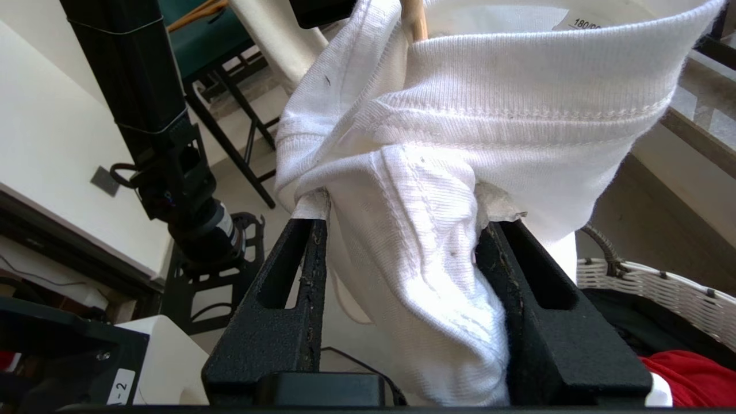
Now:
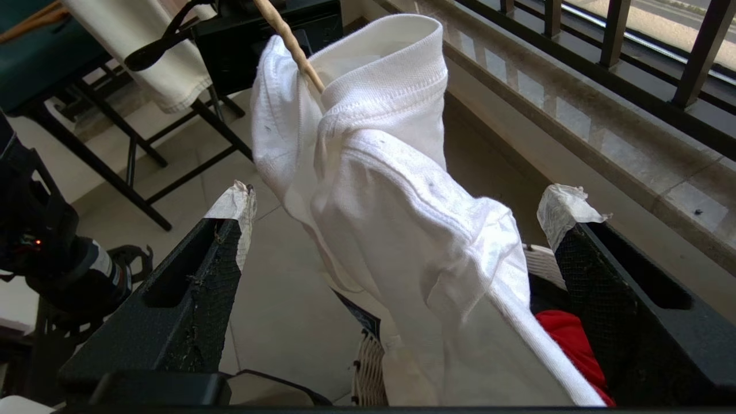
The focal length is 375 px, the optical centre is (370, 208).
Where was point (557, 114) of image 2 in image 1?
[713, 129]
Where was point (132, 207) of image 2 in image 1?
[246, 182]
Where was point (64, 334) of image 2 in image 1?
[188, 280]
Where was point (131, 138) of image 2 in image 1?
[253, 121]
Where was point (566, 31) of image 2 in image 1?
out of view
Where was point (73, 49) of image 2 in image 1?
[221, 38]
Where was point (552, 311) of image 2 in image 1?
[686, 352]
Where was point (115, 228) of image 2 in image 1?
[228, 200]
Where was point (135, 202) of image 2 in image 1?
[249, 178]
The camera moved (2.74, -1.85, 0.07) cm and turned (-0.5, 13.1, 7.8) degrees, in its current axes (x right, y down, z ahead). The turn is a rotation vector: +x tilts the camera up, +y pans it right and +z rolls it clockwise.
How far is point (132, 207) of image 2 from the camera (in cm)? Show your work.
Same point in image 1: (246, 182)
Lens distortion: small
With the camera's turn undone = (246, 182) rotated by (0.5, -13.1, -7.8) degrees = (138, 201)
Shift in x = 138 - 132 = 6 px, too small to triangulate
Depth by eye ~ 148.8 cm
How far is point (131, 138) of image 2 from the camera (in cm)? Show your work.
Same point in image 1: (253, 121)
Lens distortion: small
With the camera's turn undone = (253, 121) rotated by (0.5, -13.1, -7.8) degrees = (137, 133)
Shift in x = 137 - 131 = 6 px, too small to triangulate
Depth by eye ~ 139.5 cm
